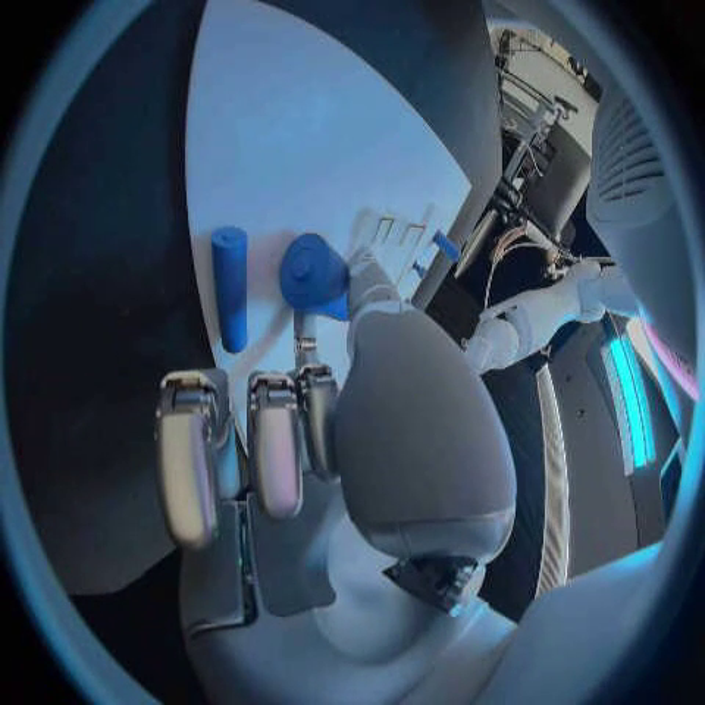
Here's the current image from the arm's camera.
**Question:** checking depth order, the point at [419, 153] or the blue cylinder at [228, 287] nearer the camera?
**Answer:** That's the blue cylinder at [228, 287].

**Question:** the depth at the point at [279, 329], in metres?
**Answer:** It's about 0.140 metres away.

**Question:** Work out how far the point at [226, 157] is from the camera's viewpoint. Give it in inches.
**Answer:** About 2.1 inches.

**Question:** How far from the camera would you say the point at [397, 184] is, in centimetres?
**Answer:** Close to 13.2 centimetres.

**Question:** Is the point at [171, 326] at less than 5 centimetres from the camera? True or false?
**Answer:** false

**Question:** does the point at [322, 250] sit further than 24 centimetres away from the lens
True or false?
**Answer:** false

